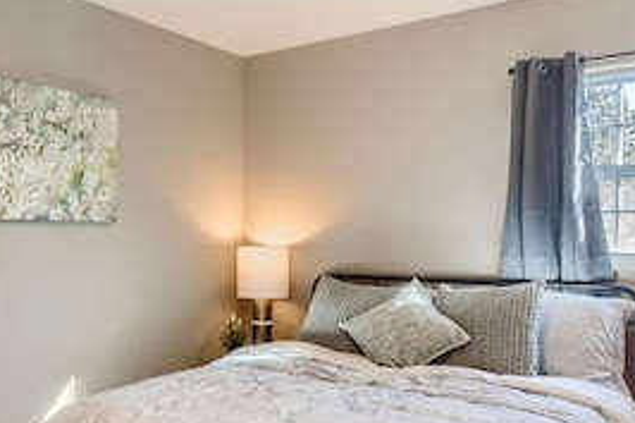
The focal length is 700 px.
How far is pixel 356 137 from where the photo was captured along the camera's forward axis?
4.10m

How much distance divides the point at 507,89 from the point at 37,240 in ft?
7.82

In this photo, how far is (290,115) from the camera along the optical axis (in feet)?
14.2

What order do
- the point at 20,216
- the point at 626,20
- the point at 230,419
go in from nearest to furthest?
1. the point at 230,419
2. the point at 20,216
3. the point at 626,20

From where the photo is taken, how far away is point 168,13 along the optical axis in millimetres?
3562

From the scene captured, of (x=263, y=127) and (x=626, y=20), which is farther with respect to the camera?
(x=263, y=127)

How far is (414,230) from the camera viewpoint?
154 inches

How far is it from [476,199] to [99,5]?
213 centimetres

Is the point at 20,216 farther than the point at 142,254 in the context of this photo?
No

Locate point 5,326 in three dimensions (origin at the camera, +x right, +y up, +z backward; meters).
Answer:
(-1.36, -0.50, -2.82)

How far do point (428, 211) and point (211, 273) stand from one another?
1272 millimetres

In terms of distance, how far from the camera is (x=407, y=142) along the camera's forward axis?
3.96 m

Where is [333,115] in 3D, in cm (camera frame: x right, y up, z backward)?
(5, 55, -417)

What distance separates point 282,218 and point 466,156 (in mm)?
1116

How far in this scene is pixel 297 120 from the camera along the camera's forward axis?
4.29 metres

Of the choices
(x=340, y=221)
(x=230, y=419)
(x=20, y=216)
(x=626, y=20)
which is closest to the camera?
(x=230, y=419)

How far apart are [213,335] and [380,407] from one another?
6.56ft

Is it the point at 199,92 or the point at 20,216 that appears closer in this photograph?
the point at 20,216

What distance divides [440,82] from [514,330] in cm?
142

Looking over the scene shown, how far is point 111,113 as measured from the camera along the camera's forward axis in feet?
11.0

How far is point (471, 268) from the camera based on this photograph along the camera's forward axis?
3778 millimetres

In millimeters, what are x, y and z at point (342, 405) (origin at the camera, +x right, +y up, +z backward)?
(65, -632, -2331)

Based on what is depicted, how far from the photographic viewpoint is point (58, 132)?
120 inches
